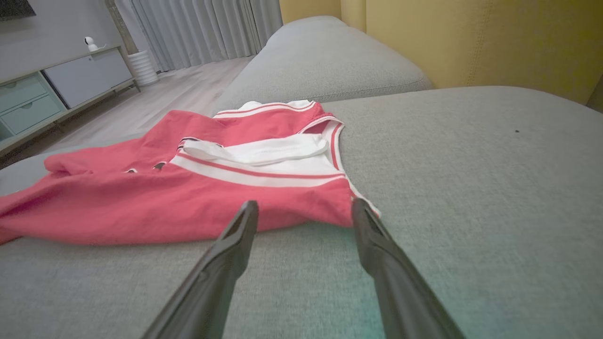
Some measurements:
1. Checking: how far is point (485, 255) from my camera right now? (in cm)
approx. 13.5 cm
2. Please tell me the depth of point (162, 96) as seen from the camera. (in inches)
approx. 87.8 in
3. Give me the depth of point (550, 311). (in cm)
approx. 10.9 cm
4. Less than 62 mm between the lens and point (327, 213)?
no
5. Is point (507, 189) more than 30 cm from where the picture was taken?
no
